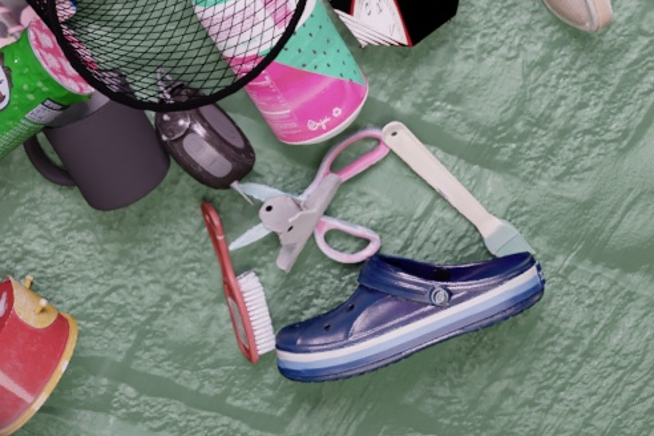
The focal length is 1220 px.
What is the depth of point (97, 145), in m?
0.963
